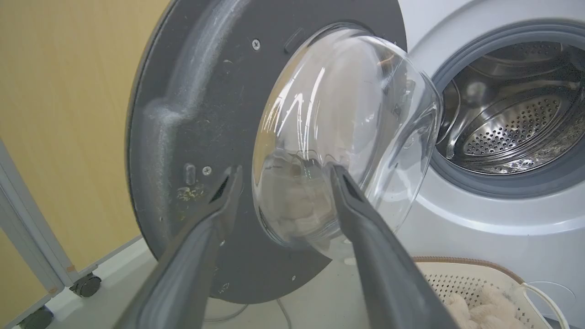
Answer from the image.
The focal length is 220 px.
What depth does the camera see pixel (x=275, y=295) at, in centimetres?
That's 30.2 cm.
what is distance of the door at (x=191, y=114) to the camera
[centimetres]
Somewhere near 15.8 cm.
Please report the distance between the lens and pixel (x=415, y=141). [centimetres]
Looks like 27.9 cm.
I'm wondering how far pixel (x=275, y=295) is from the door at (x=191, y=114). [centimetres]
My estimate is 26.5 cm.
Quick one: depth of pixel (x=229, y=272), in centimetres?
Pixel (x=229, y=272) sits about 22.9 cm away.
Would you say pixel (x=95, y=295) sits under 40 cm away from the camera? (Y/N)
N
